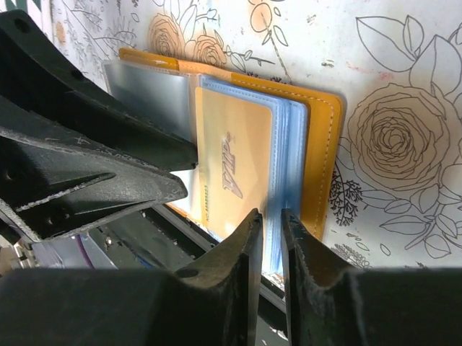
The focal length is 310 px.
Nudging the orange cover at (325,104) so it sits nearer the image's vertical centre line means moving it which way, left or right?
left
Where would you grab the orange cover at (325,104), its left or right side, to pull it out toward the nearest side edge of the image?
right
